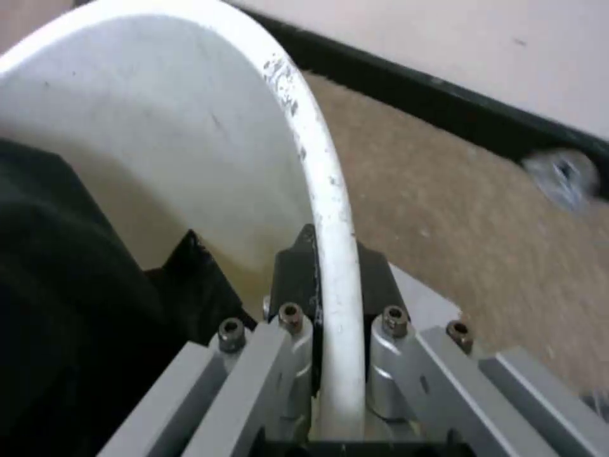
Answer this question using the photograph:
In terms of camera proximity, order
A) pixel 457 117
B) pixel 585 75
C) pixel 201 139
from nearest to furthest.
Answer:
pixel 201 139 < pixel 585 75 < pixel 457 117

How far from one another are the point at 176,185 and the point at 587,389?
0.371 meters

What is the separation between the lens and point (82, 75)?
0.163 metres

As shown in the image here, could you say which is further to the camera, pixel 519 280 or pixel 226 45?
pixel 519 280

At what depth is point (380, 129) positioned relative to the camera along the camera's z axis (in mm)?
414

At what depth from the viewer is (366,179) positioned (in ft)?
1.300

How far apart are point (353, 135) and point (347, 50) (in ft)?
0.281

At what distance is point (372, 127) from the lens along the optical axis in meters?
0.419

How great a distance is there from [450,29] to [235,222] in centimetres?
25.8

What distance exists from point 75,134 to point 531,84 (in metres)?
0.375

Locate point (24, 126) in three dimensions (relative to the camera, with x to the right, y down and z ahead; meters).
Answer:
(-0.159, -0.045, 0.172)

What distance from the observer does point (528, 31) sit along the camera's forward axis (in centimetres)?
25.9

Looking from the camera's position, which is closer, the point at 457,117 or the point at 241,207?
the point at 241,207

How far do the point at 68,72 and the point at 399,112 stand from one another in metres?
0.362

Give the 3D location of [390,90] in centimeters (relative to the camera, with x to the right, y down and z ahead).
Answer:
(11.4, -14.0, 40.8)

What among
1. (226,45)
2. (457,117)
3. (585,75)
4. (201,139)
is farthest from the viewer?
(457,117)

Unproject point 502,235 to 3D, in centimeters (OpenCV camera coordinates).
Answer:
(21.3, 0.4, 32.7)

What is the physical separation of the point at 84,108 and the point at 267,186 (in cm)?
11.0

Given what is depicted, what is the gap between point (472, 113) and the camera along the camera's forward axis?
345 millimetres

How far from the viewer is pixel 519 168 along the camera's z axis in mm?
343

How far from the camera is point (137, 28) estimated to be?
0.147 meters

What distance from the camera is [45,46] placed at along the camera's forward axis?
15.2 centimetres
